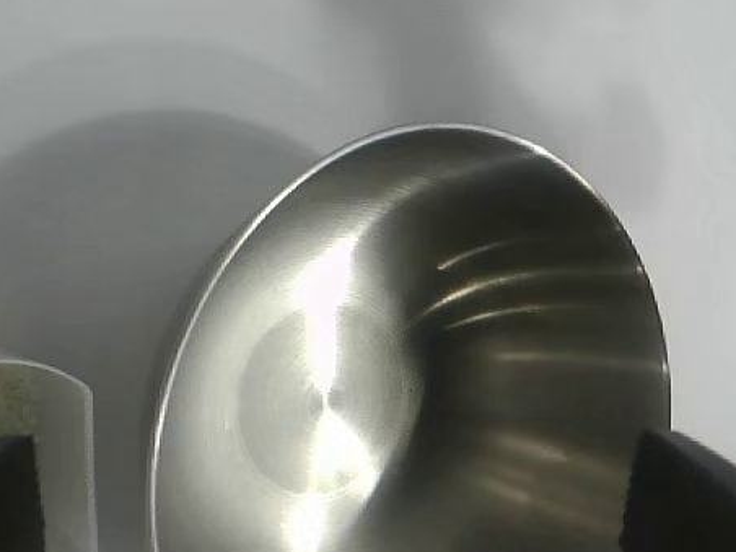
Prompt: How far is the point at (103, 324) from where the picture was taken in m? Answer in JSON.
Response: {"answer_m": 0.310}

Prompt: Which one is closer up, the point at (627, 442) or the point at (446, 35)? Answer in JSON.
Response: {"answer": "point at (627, 442)"}

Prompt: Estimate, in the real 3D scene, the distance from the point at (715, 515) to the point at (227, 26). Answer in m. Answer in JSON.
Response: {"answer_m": 0.284}

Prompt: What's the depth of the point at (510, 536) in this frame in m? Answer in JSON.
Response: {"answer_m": 0.331}

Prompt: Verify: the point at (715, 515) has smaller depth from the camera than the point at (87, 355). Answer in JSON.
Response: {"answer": true}

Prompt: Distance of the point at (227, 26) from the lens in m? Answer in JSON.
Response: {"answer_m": 0.335}

